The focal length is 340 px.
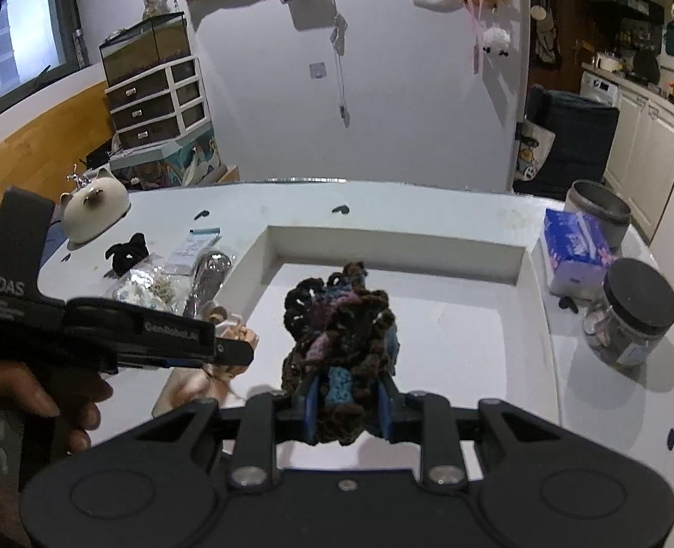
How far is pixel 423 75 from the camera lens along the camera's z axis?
3.001 ft

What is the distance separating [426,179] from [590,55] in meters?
2.39

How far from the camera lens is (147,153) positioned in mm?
1005

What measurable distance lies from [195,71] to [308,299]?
129.9 cm

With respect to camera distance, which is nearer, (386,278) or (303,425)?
(303,425)

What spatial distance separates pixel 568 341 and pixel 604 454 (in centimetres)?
31.1

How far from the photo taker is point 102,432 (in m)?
0.27

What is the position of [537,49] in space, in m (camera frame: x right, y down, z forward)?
(1.700, -1.995, 2.037)

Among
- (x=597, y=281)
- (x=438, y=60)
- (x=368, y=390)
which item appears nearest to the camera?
(x=368, y=390)

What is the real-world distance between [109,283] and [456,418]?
560 millimetres

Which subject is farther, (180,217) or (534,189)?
(534,189)

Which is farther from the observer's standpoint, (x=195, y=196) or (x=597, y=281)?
(x=195, y=196)

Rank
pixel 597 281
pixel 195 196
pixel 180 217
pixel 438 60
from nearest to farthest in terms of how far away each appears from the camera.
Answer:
pixel 597 281 < pixel 180 217 < pixel 195 196 < pixel 438 60

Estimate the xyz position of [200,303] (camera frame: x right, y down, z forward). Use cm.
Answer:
(-16.6, 3.4, 38.5)

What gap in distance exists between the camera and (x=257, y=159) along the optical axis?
129.0 cm

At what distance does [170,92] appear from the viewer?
925mm

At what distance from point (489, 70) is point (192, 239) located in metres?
0.97

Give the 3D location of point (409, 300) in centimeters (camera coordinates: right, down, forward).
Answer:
(8.0, 2.9, 36.0)

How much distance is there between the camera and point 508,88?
33.63 inches

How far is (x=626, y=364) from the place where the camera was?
0.24 m

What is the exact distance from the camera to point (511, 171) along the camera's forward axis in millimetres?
1063

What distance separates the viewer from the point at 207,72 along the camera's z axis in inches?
41.55

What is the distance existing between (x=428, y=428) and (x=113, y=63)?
4.781ft
